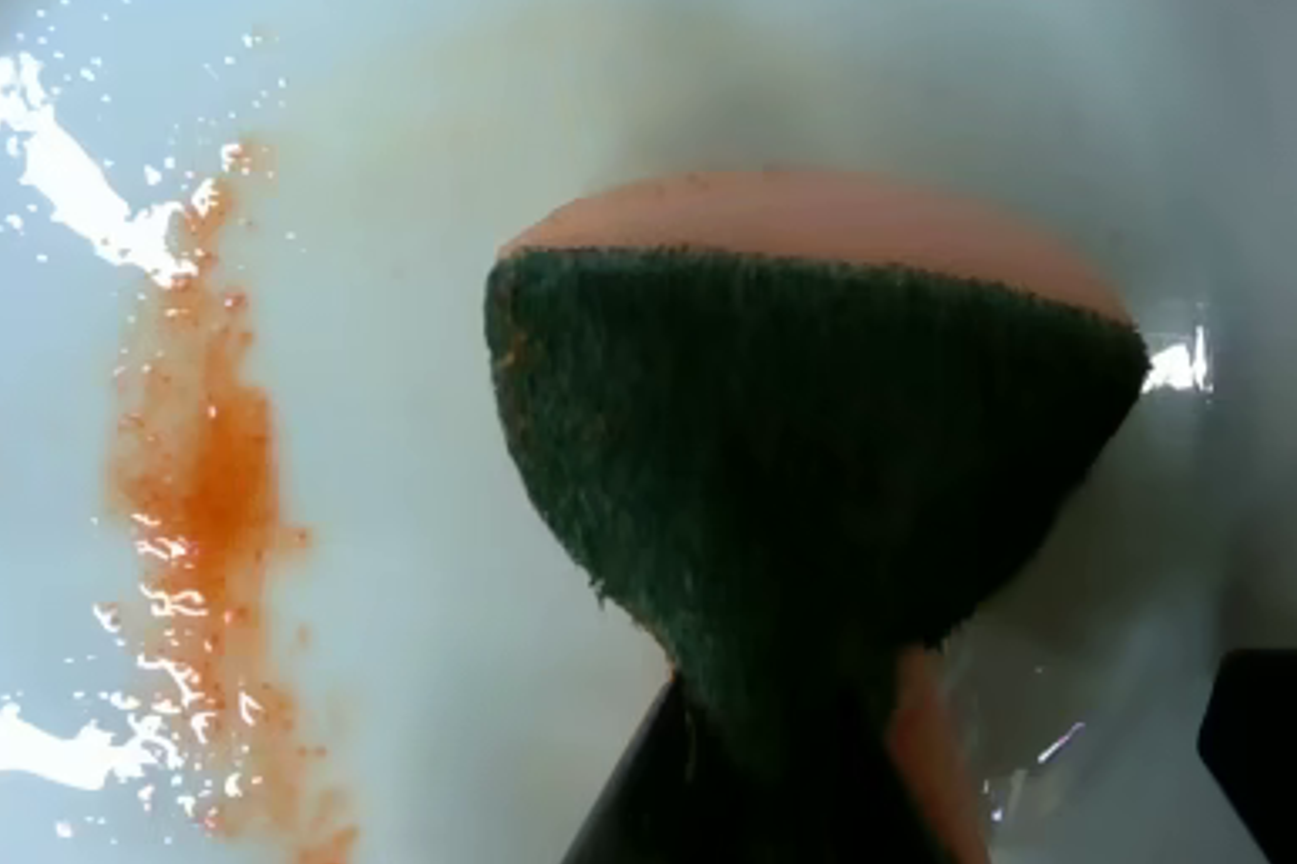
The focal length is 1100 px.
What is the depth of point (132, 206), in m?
0.103
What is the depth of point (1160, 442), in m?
0.133
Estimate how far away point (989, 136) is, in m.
0.123
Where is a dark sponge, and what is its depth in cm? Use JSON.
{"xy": [811, 432], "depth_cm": 7.8}
